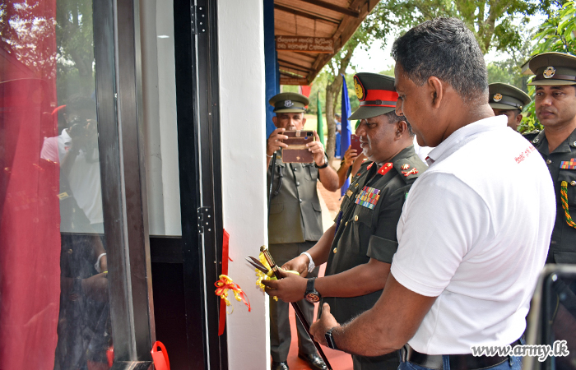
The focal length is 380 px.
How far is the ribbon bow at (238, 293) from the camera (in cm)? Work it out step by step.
Edges: (219, 275), (250, 311)
Physical size ≈ 24.0 cm
Size in the image = √((250 − 219)² + (311 − 275)²) = 48 px
Depth = focal length × physical size ÷ size in the image = 380 × 24.0 ÷ 48 = 190.0 cm
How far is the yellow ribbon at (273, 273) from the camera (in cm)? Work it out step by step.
Edges: (262, 246), (298, 274)
Physical size ≈ 22.4 cm
Size in the image = √((298 − 262)² + (274 − 246)²) = 46 px
Depth = focal length × physical size ÷ size in the image = 380 × 22.4 ÷ 46 = 185.0 cm
